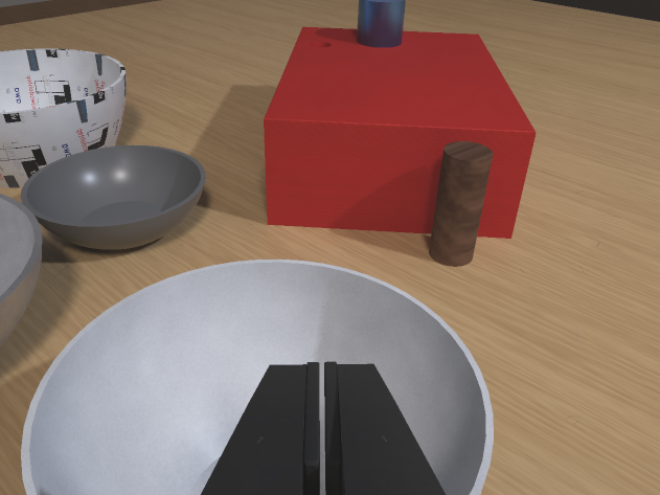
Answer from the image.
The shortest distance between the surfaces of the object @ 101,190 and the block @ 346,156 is 3 centimeters.
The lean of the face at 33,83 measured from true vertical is 16°.
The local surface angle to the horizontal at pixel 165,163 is 64°.
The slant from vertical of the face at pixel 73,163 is 20°.
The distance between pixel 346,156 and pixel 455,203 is 7 centimeters.
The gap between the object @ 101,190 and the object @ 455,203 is 13 centimeters.
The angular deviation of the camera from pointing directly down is 57°.
